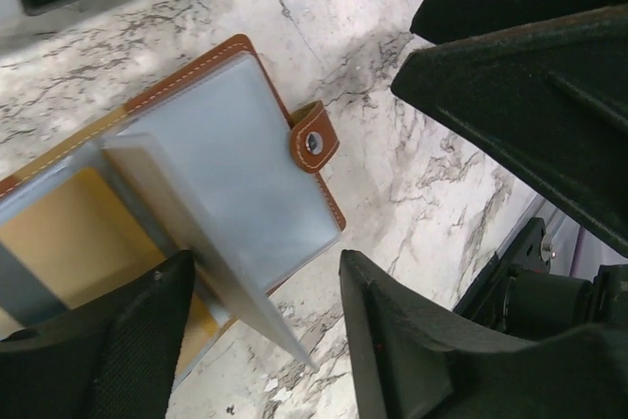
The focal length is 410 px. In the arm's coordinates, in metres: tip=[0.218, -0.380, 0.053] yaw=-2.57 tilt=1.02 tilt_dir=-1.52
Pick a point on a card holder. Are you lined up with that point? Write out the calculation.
Card holder: pixel (117, 177)
Where the gripper would land if lowered straight down: (242, 253)
Gap right in the picture: about -0.043 m
Gap up in the picture: about 0.029 m
Picture right, in the arm's axes = (cos(yaw), sin(yaw)) = (cos(-2.57), sin(-2.57)) = (-0.841, -0.541)
Picture up, in the arm's axes = (-sin(yaw), cos(yaw)) = (0.541, -0.841)
Move = gap right * picture right + gap up * picture up = -0.043 * (-0.841, -0.541) + 0.029 * (0.541, -0.841) = (0.052, -0.001) m
Target = tip + move = (0.218, -0.380) + (0.052, -0.001) = (0.270, -0.381) m
Length of the move = sqrt(0.052^2 + (-0.001)^2) = 0.052 m
Lined up (within 0.02 m)? 0.052 >= 0.02, so no
